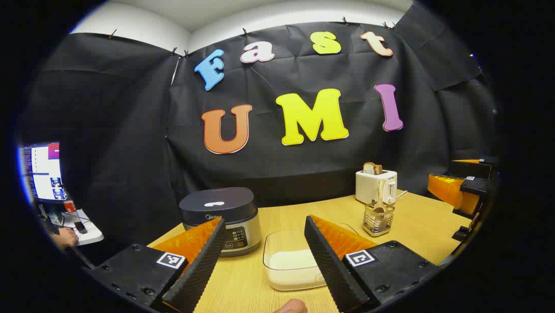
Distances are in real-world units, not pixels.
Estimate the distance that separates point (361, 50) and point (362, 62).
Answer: approximately 10.9 cm
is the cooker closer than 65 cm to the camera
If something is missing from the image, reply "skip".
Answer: yep
